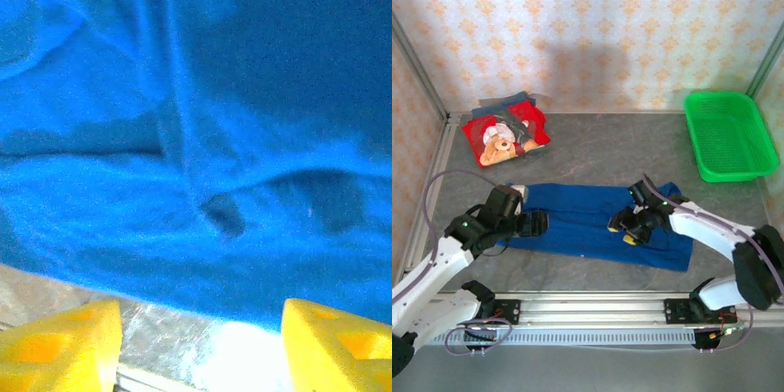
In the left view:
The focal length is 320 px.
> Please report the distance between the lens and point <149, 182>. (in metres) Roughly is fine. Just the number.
0.15
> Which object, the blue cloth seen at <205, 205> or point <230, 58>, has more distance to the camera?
blue cloth seen at <205, 205>
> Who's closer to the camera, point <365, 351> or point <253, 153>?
point <365, 351>
